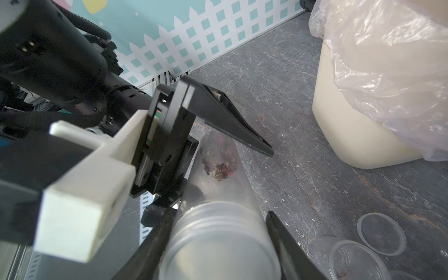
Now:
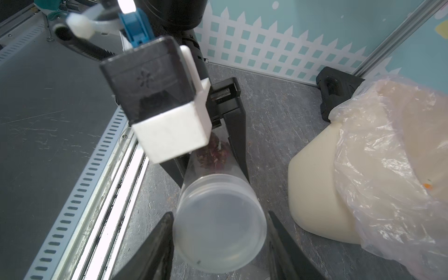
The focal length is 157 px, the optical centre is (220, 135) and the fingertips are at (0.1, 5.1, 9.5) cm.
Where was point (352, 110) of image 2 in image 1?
[326, 10]
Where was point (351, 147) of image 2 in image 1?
[345, 50]
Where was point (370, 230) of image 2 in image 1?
[417, 134]
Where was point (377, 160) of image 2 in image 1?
[378, 43]
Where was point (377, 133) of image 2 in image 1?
[362, 12]
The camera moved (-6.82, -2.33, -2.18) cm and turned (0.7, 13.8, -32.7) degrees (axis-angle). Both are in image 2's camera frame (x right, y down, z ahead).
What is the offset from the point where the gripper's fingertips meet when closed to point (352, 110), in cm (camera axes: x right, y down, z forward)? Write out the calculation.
In image 1: (326, 10)
Lens distortion: small, but non-square pixels can throw off triangulation
Depth by eye ≈ 23.5 cm
Right of the camera ≈ 19.9 cm
Down from the camera ≈ -3.5 cm
From the fingertips = (right, down, depth) − fingertips = (19.9, -3.5, 23.5) − (0.1, 5.1, 9.5) = (19.8, -8.6, 14.0) cm
If I closed now, would that point be between the fingertips? no
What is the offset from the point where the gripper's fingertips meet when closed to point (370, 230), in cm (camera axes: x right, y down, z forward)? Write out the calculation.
In image 1: (417, 134)
Lens distortion: small
With the camera's turn undone = (417, 134) rotated by (-0.7, -13.8, 32.7) degrees = (320, 212)
Disparity in x = 320 − 370 = -50 px
Pixels from centre = 320 − 220 = 100 px
Depth = (focal length × move right − pixels from centre × move ahead) / disparity = (157 × (-6.82) − 100 × (-2.18)) / (-50) = (-1070.74 − (-218)) / (-50) = -852.74 / (-50) = 17.1 cm
Right of the camera ≈ 16.5 cm
Down from the camera ≈ 9.7 cm
From the fingertips = (right, down, depth) − fingertips = (16.5, 9.7, 17.1) − (0.1, 5.1, 9.5) = (16.4, 4.6, 7.6) cm
If I closed now, would that point be between the fingertips? no
